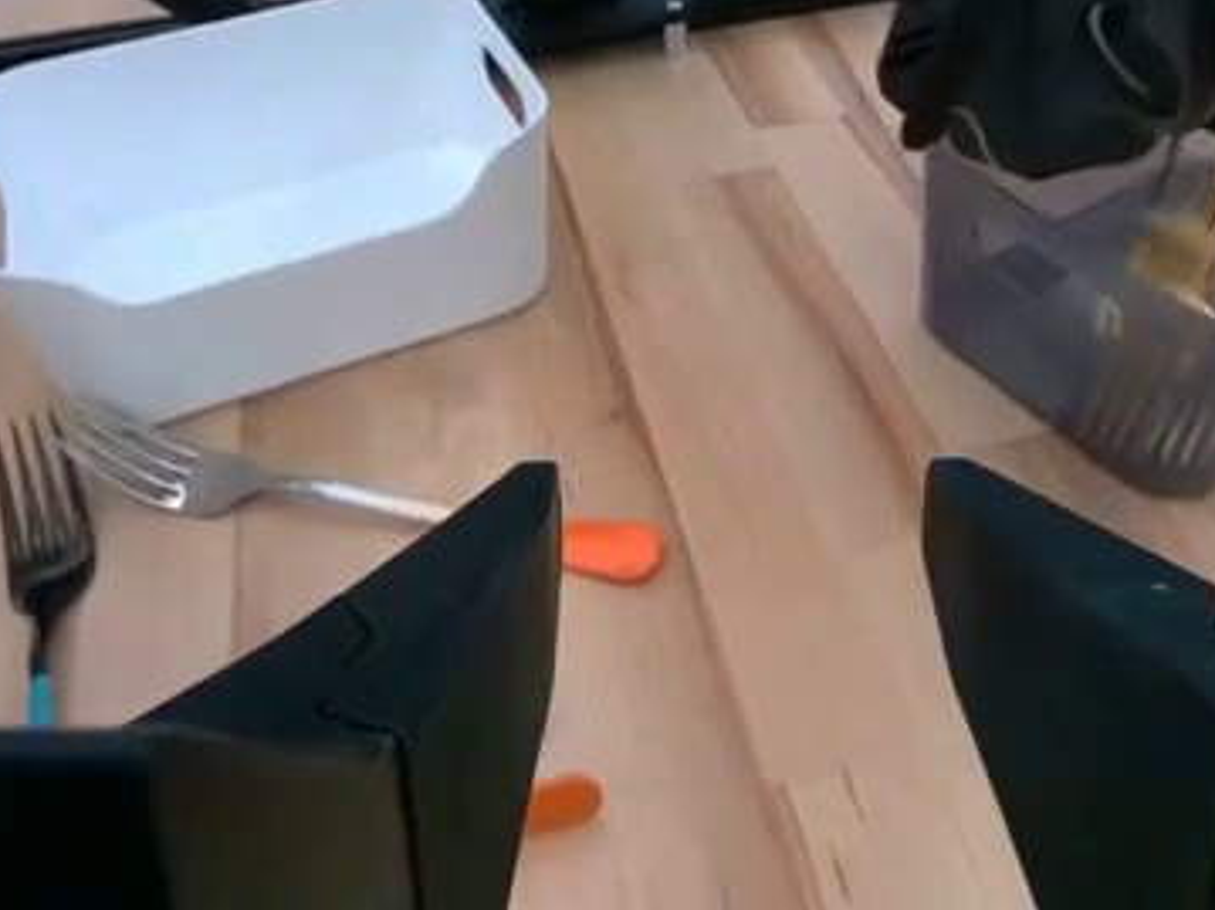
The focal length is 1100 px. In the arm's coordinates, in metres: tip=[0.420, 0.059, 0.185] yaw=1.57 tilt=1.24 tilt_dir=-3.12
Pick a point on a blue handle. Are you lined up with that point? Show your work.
Blue handle: pixel (42, 681)
Where the gripper would land if it went straight down: below the image
Gap right in the image ≈ -0.194 m
Gap up in the image ≈ 0.096 m
Image right, in the arm's axes = (cos(yaw), sin(yaw)) = (cos(1.57), sin(1.57)) = (0.001, 1.000)
Image up, in the arm's axes = (-sin(yaw), cos(yaw)) = (-1.000, 0.001)
Move = gap right × image right + gap up × image up = -0.194 × (0.001, 1.000) + 0.096 × (-1.000, 0.001) = (-0.096, -0.194) m
Target = tip + move = (0.420, 0.059) + (-0.096, -0.194) = (0.324, -0.135) m
Length of the move = √((-0.096)² + (-0.194)²) = 0.216 m
Lined up (within 0.02 m)? 0.216 ≥ 0.02, so no
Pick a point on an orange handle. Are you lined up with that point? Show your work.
Orange handle: pixel (614, 546)
Where the gripper would land if it went straight down: below the image
Gap right in the image ≈ -0.034 m
Gap up in the image ≈ 0.141 m
Image right, in the arm's axes = (cos(yaw), sin(yaw)) = (cos(1.57), sin(1.57)) = (0.001, 1.000)
Image up, in the arm's axes = (-sin(yaw), cos(yaw)) = (-1.000, 0.001)
Move = gap right × image right + gap up × image up = -0.034 × (0.001, 1.000) + 0.141 × (-1.000, 0.001) = (-0.141, -0.034) m
Target = tip + move = (0.420, 0.059) + (-0.141, -0.034) = (0.279, 0.025) m
Length of the move = √((-0.141)² + (-0.034)²) = 0.145 m
Lined up (within 0.02 m)? 0.145 ≥ 0.02, so no
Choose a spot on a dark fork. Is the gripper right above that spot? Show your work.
Dark fork: pixel (35, 475)
Where the gripper would land if it went straight down: below the image
Gap right in the image ≈ -0.231 m
Gap up in the image ≈ 0.176 m
Image right, in the arm's axes = (cos(yaw), sin(yaw)) = (cos(1.57), sin(1.57)) = (0.001, 1.000)
Image up, in the arm's axes = (-sin(yaw), cos(yaw)) = (-1.000, 0.001)
Move = gap right × image right + gap up × image up = -0.231 × (0.001, 1.000) + 0.176 × (-1.000, 0.001) = (-0.176, -0.231) m
Target = tip + move = (0.420, 0.059) + (-0.176, -0.231) = (0.244, -0.172) m
Length of the move = √((-0.176)² + (-0.231)²) = 0.290 m
Lined up (within 0.02 m)? 0.290 ≥ 0.02, so no
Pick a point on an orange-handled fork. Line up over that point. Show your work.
Orange-handled fork: pixel (194, 478)
Where the gripper would land if it went straight down: below the image
Gap right in the image ≈ -0.175 m
Gap up in the image ≈ 0.172 m
Image right, in the arm's axes = (cos(yaw), sin(yaw)) = (cos(1.57), sin(1.57)) = (0.001, 1.000)
Image up, in the arm's axes = (-sin(yaw), cos(yaw)) = (-1.000, 0.001)
Move = gap right × image right + gap up × image up = -0.175 × (0.001, 1.000) + 0.172 × (-1.000, 0.001) = (-0.172, -0.175) m
Target = tip + move = (0.420, 0.059) + (-0.172, -0.175) = (0.248, -0.116) m
Length of the move = √((-0.172)² + (-0.175)²) = 0.245 m
Already lined up (within 0.02 m)? 0.245 ≥ 0.02, so no
